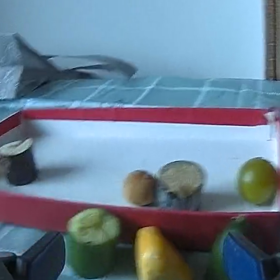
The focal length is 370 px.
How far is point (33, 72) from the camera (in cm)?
64.8
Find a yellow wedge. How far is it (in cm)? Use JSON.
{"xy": [159, 268], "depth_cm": 19.5}
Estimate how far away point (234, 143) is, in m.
0.378
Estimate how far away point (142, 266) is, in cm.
19.9
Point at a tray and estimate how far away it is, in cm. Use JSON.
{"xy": [140, 218], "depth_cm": 23.6}
